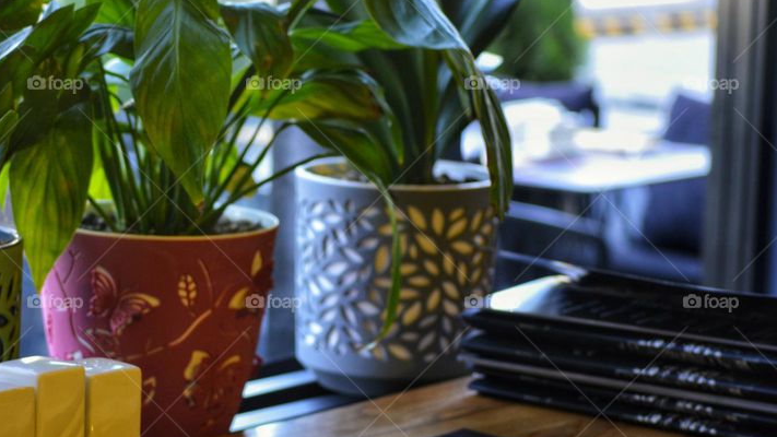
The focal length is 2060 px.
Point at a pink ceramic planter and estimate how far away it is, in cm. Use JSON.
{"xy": [167, 318], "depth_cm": 131.2}
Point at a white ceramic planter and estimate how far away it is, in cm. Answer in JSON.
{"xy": [366, 275], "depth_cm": 149.1}
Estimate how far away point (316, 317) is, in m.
1.534
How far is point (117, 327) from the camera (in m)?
1.315
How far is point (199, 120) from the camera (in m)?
1.179
